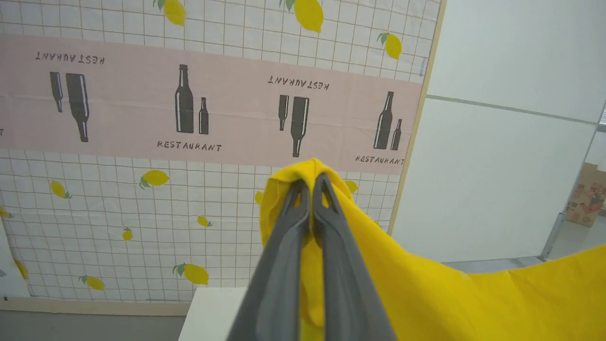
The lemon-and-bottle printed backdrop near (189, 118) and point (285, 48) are 321 mm apart.
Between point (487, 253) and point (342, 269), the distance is 1585 mm.
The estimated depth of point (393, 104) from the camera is 708 mm.
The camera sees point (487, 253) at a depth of 1204 mm.
